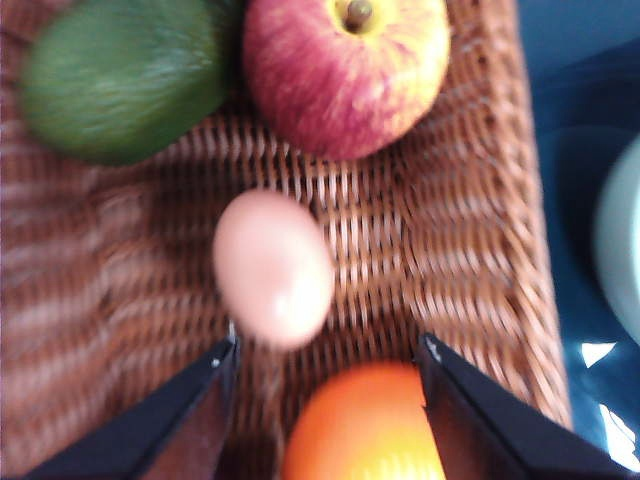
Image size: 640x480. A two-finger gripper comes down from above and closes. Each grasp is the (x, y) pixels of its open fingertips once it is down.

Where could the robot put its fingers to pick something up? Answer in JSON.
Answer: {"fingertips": [[187, 267], [351, 260]]}

